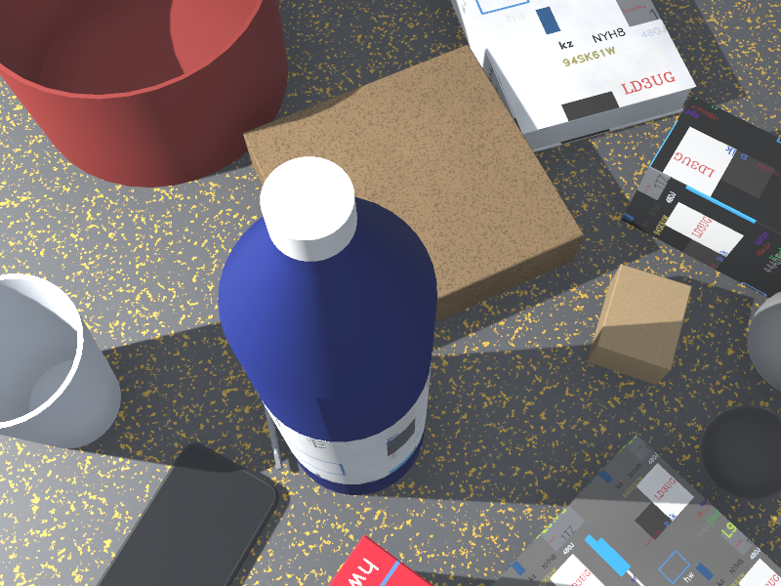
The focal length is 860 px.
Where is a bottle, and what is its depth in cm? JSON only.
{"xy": [334, 325], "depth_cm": 30.5}
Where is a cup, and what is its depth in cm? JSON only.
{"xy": [47, 363], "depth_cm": 56.8}
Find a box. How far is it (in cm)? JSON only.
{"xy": [639, 324], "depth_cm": 54.7}
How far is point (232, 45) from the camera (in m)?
0.536
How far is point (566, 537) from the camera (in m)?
0.504
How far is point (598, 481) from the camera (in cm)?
51.6
